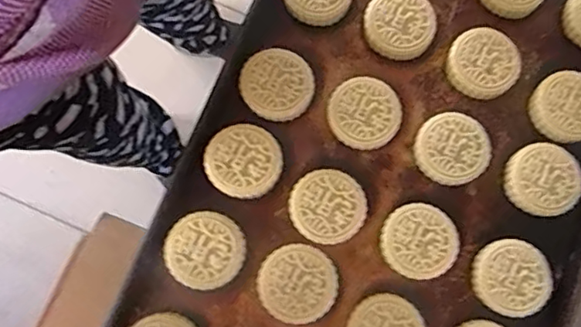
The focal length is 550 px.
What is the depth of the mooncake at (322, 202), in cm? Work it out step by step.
Edge pixels: (288, 207), (367, 207)
Real span ≈ 7.7 cm
Span in pixels = 367 - 288 = 79 px
Distance from the camera = focal length * real span / span in pixels = 550 * 7.7 / 79 = 53.6 cm
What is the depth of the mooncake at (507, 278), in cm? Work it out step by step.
Edge pixels: (471, 278), (553, 278)
Real span ≈ 7.9 cm
Span in pixels = 553 - 471 = 82 px
Distance from the camera = focal length * real span / span in pixels = 550 * 7.9 / 82 = 53.0 cm
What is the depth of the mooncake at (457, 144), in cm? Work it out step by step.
Edge pixels: (413, 149), (491, 149)
Real span ≈ 7.9 cm
Span in pixels = 491 - 413 = 78 px
Distance from the camera = focal length * real span / span in pixels = 550 * 7.9 / 78 = 55.7 cm
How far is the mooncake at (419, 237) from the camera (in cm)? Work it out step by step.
Edge pixels: (379, 241), (459, 241)
Real span ≈ 7.8 cm
Span in pixels = 459 - 379 = 80 px
Distance from the camera = focal length * real span / span in pixels = 550 * 7.8 / 80 = 53.6 cm
